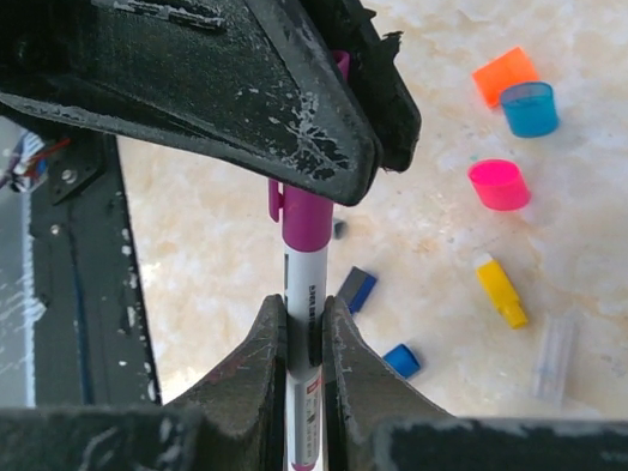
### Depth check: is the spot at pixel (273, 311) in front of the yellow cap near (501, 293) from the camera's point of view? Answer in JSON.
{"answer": true}

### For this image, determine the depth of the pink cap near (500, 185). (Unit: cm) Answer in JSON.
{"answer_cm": 25.6}

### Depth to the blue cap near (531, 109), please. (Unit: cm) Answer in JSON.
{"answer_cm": 26.9}

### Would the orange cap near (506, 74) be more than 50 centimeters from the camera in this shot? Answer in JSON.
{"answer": false}

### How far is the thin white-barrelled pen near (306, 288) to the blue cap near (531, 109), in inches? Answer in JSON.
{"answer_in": 8.0}

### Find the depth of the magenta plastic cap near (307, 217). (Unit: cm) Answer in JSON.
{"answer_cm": 10.9}

